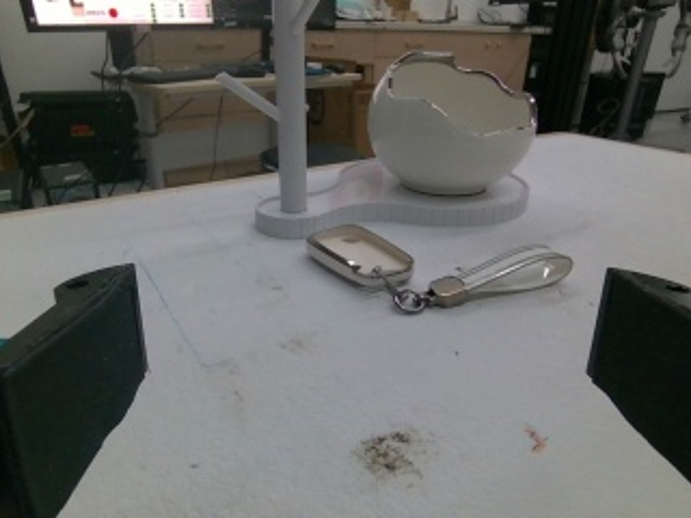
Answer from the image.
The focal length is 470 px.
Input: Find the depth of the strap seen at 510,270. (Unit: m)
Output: 0.268 m
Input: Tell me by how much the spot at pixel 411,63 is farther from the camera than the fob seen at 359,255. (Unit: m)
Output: 0.117 m
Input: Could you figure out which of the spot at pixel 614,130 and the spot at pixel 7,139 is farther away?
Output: the spot at pixel 614,130
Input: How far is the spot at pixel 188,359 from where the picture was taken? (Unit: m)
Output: 0.198 m
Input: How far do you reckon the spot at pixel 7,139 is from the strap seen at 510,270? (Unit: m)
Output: 2.422 m
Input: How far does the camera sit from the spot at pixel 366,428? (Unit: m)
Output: 0.167 m
